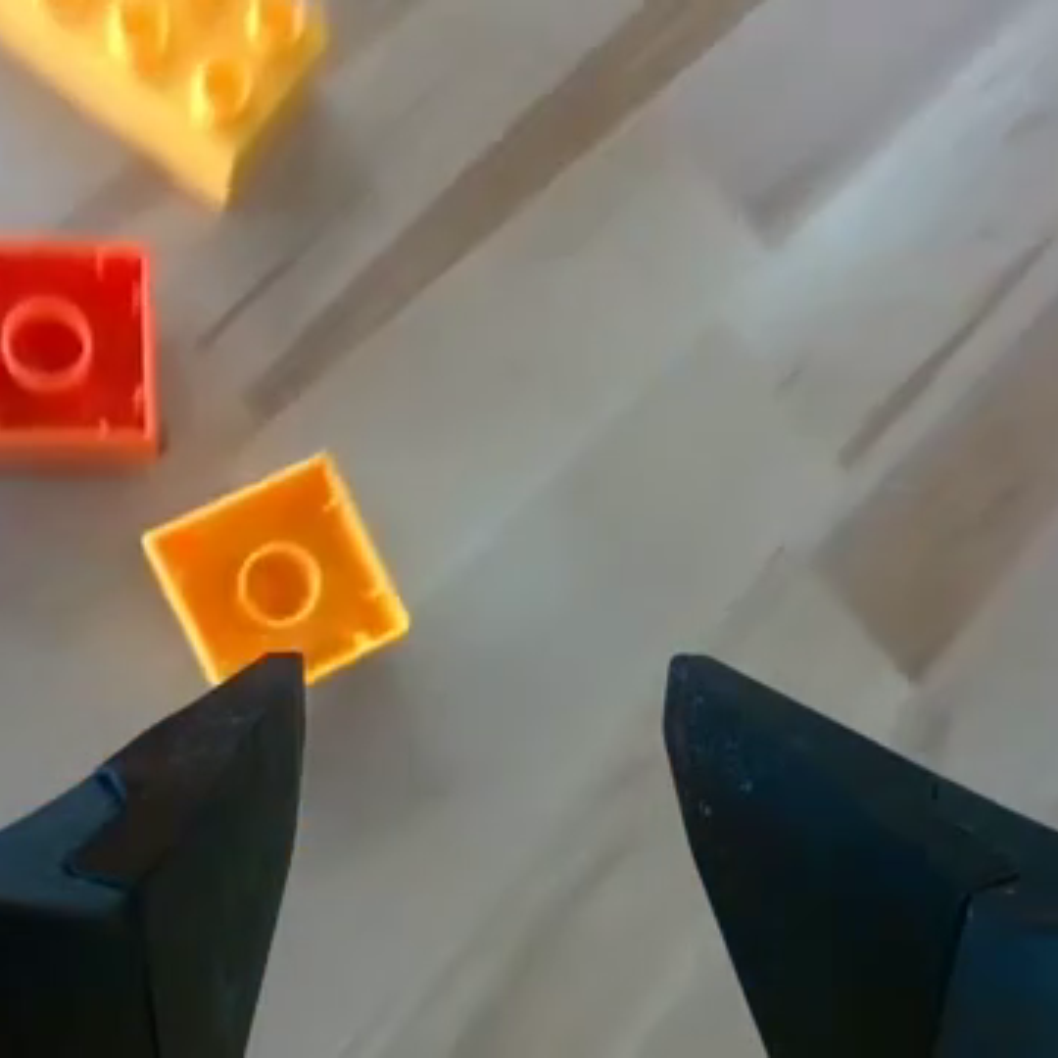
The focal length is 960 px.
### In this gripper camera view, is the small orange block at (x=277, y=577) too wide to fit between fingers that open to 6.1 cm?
No

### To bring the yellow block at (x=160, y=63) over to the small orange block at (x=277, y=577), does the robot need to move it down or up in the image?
Down

